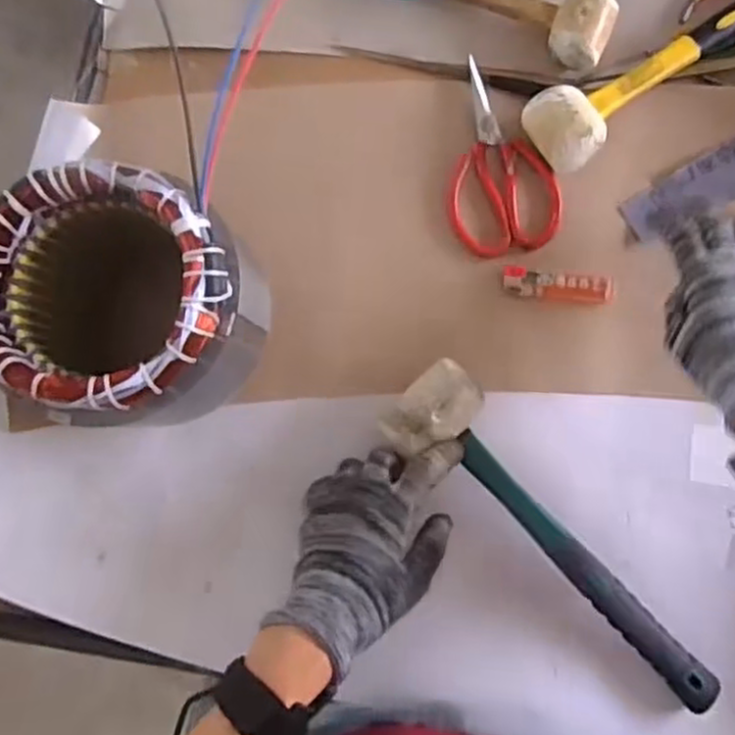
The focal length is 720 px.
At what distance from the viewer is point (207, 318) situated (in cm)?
40.9

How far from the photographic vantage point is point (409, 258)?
1.803 ft

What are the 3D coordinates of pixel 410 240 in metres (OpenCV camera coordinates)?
(0.035, -0.101, 0.549)

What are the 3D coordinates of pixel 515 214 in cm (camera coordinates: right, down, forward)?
(11.6, -12.1, 54.0)

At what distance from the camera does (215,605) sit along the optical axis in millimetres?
536

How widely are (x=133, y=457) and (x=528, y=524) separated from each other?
28.3 centimetres

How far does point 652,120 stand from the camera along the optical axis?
0.539 metres

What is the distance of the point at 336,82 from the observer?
1.804ft

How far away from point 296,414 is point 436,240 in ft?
0.549

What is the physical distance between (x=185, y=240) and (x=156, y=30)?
0.287m

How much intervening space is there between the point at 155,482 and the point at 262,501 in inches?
2.99

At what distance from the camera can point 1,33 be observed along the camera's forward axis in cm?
138.3

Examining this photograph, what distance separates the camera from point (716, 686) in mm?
506

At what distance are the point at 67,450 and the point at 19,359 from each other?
152 millimetres

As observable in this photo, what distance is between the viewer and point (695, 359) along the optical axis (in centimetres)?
44.5

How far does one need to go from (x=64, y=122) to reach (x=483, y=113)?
317mm

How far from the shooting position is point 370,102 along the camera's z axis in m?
0.552

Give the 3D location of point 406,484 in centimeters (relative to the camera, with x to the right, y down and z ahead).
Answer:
(2.7, 7.1, 47.8)
